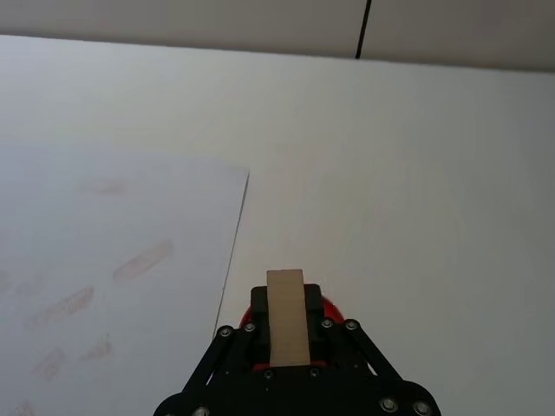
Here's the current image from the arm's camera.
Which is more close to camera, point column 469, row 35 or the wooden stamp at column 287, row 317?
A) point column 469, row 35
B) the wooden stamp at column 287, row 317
B
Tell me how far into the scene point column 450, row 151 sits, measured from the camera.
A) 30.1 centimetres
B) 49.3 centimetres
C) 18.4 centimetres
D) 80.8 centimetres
A
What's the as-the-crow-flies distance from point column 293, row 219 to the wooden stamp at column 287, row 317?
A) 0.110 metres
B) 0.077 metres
A
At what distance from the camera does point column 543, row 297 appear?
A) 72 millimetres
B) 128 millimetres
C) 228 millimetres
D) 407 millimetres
C
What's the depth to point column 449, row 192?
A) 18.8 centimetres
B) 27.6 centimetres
B
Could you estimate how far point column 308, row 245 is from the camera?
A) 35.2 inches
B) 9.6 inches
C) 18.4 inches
B
